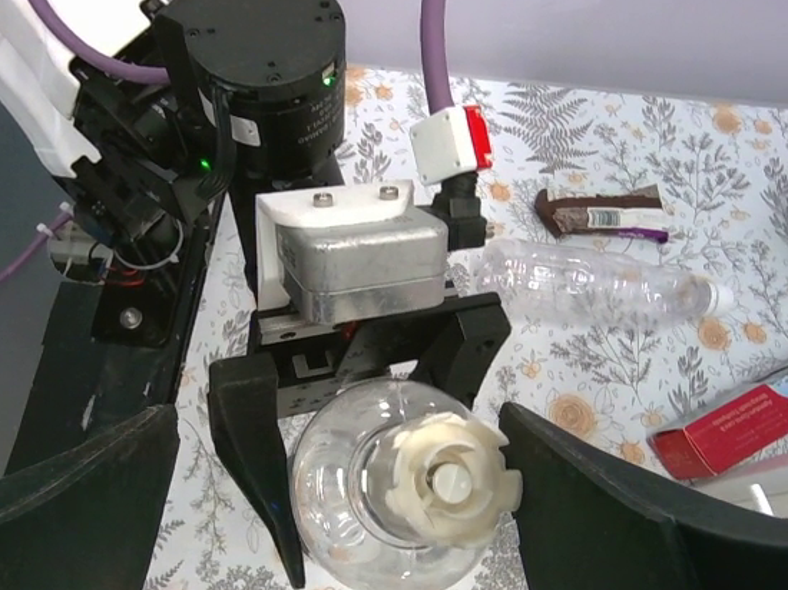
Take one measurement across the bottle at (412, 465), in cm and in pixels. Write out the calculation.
Real span ≈ 6.1 cm
Opposite edges: (334, 575), (457, 403)
Span in pixels = √((457 - 334)² + (575 - 403)²) = 211 px
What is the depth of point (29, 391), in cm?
48.2
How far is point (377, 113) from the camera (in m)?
0.600
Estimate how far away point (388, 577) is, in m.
0.157
